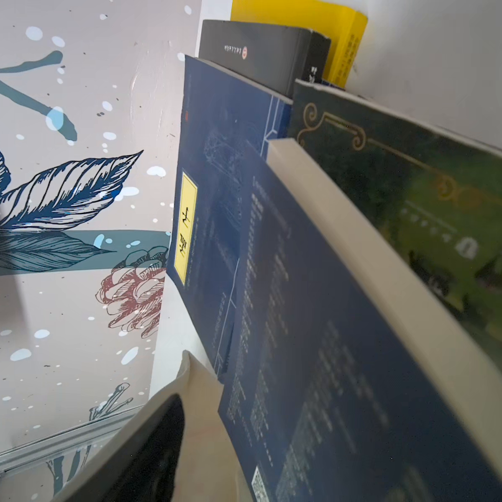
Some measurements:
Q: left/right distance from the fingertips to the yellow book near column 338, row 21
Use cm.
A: 2.2 centimeters to the right
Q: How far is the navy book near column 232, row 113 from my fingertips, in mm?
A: Around 144 millimeters
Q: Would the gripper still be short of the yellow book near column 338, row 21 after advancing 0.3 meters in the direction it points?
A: Nope
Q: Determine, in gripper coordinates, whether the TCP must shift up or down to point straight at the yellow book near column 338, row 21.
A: Up
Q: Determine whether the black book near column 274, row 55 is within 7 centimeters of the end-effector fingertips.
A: Nope
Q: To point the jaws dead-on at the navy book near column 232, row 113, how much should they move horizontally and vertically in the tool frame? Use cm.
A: 3.7 centimeters to the left, 8.0 centimeters up
